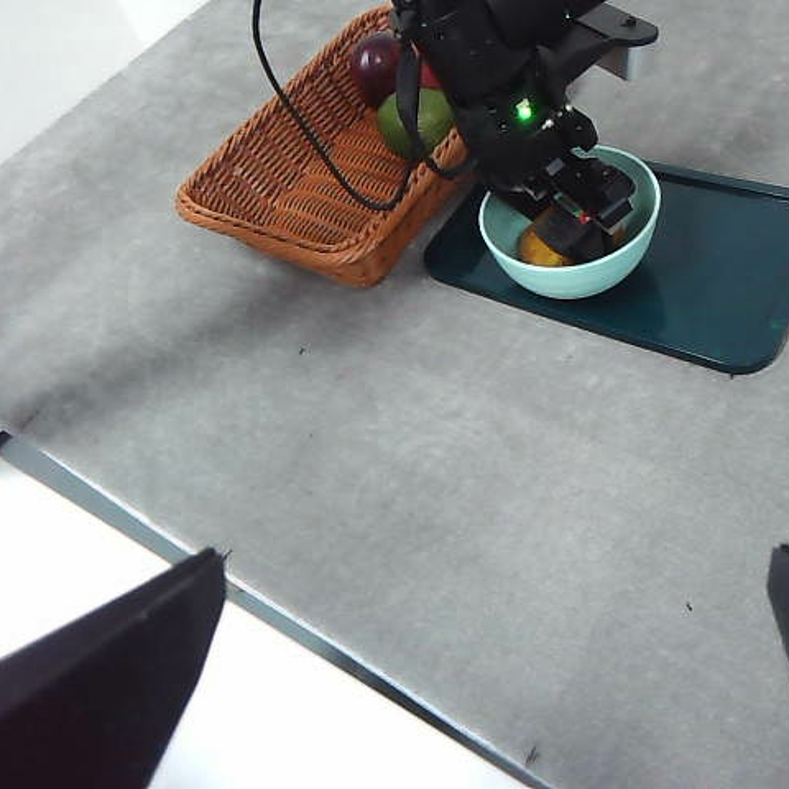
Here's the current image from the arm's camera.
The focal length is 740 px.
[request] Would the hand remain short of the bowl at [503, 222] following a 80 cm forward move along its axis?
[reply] nope
